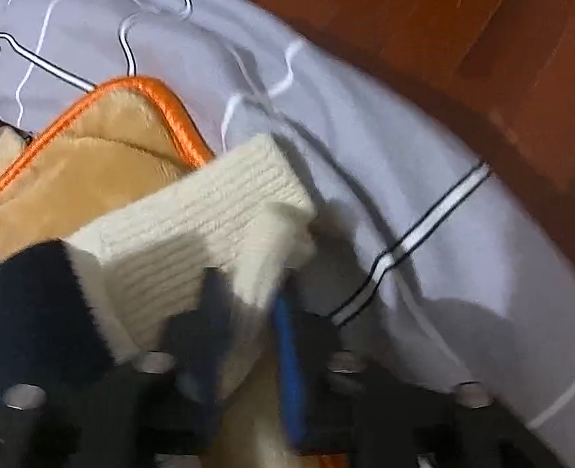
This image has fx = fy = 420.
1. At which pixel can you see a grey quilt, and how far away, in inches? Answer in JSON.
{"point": [187, 38], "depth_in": 7}
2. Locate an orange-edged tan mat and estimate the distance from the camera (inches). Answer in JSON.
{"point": [106, 154], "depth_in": 7}
